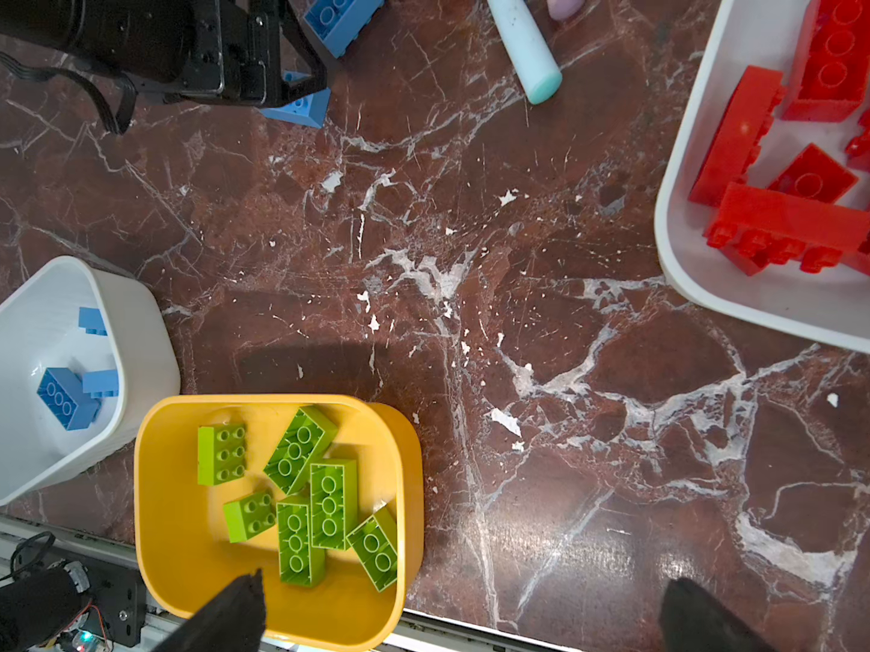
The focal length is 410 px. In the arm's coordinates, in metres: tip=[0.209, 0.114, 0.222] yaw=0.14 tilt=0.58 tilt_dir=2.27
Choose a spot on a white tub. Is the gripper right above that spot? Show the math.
White tub: pixel (145, 337)
Going straight down, the gripper lands at: (549, 440)
Offset right in the picture: about -0.361 m
Offset up in the picture: about 0.080 m
Picture right, in the arm's axes = (cos(yaw), sin(yaw)) = (cos(0.14), sin(0.14)) = (0.990, 0.140)
Picture up, in the arm's axes = (-sin(yaw), cos(yaw)) = (-0.140, 0.990)
Move = offset right * picture right + offset up * picture up = -0.361 * (0.990, 0.140) + 0.080 * (-0.140, 0.990) = (-0.369, 0.029) m
Goal = tip + move = (0.209, 0.114) + (-0.369, 0.029) = (-0.160, 0.143) m
Length of the move = sqrt((-0.369)^2 + 0.029^2) = 0.370 m
Lined up (within 0.02 m)? 0.370 >= 0.02, so no
